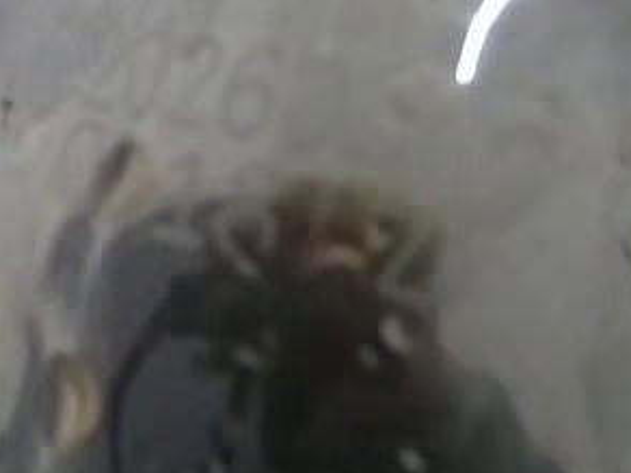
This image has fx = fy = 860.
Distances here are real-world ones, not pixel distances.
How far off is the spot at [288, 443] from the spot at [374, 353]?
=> 3.6 cm
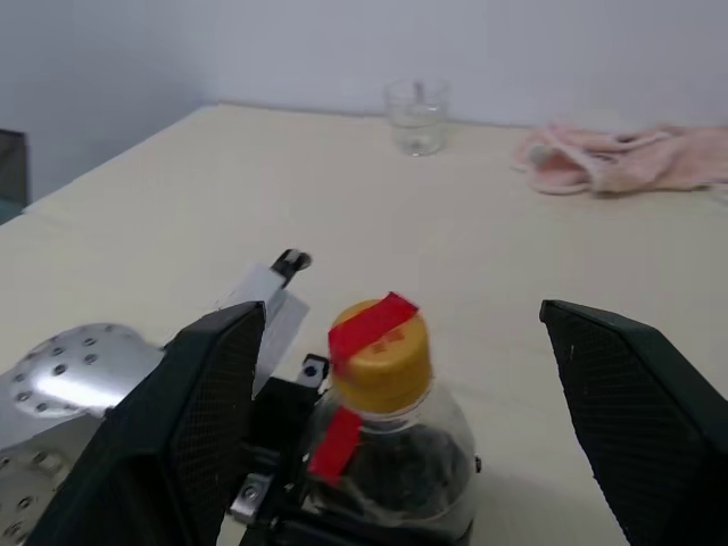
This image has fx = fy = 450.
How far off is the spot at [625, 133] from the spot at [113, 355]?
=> 52.7 cm
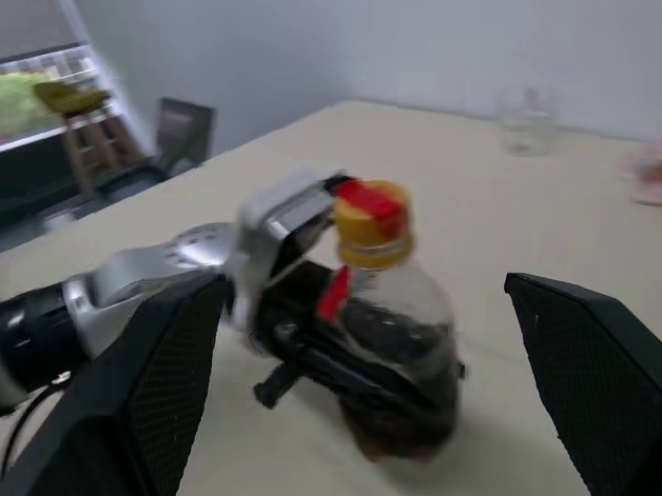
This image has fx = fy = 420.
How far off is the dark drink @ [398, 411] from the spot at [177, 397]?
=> 14.5 cm
